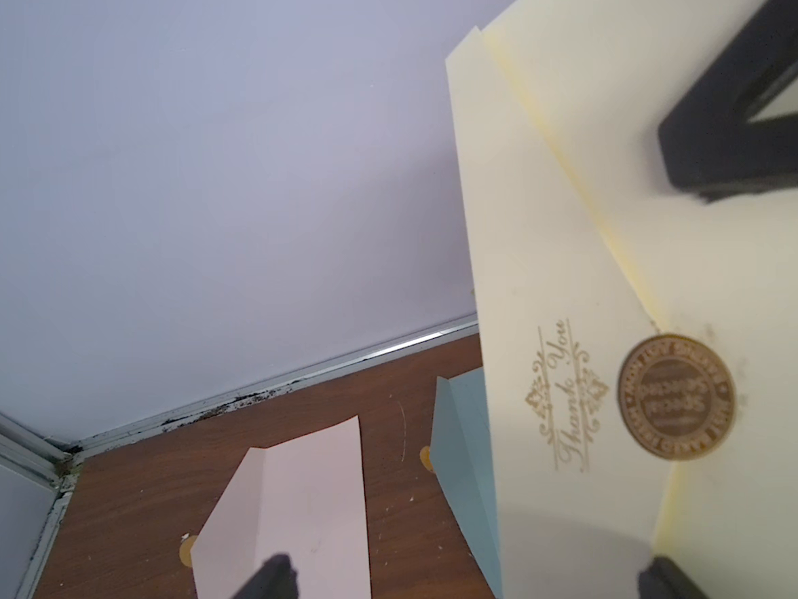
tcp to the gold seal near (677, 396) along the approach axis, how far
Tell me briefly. 13 millimetres.
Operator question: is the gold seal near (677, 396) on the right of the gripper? Yes.
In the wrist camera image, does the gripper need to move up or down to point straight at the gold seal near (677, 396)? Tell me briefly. The answer is up.
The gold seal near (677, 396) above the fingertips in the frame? Yes.
